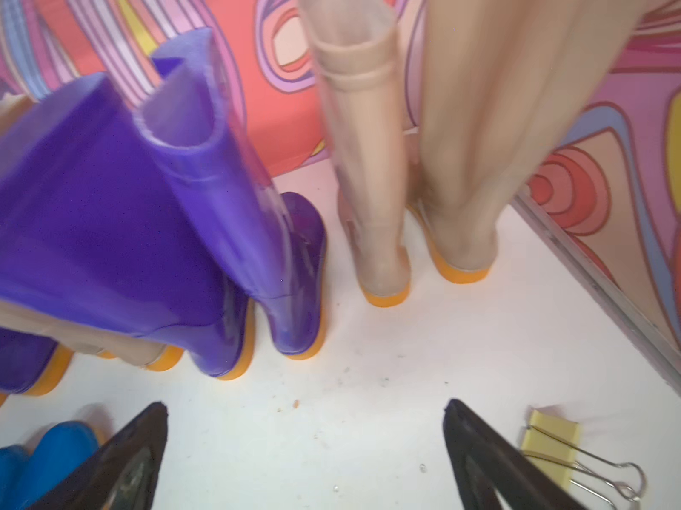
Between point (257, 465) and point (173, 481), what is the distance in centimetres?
9.3

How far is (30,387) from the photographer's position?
337mm

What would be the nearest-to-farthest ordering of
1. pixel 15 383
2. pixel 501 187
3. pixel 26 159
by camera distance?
pixel 26 159 < pixel 501 187 < pixel 15 383

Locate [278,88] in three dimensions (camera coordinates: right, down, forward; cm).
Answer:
(-10.6, -26.1, 46.9)

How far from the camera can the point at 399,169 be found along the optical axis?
0.600 ft

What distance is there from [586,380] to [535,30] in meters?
0.269

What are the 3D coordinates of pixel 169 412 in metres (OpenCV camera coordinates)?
(-0.204, 0.174, 0.317)

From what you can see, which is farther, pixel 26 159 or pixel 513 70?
pixel 513 70

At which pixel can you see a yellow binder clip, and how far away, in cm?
(553, 437), 24.8 cm

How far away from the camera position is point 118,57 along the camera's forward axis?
386 millimetres

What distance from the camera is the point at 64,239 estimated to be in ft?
0.467

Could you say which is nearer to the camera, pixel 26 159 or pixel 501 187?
pixel 26 159

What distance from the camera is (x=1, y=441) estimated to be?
0.325m

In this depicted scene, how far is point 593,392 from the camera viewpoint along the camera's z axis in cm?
27.5

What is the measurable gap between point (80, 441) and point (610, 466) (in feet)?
1.615

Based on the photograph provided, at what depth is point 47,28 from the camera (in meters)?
0.344

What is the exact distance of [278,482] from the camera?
266 millimetres

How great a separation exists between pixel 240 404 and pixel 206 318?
0.115 meters
